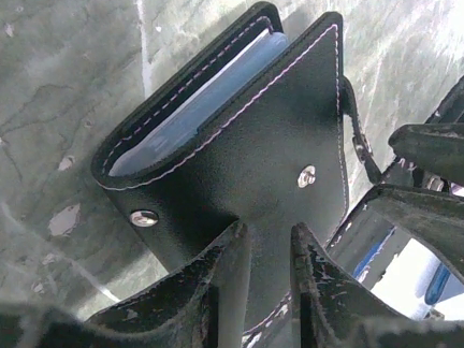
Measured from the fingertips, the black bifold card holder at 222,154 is 4.0 cm away.
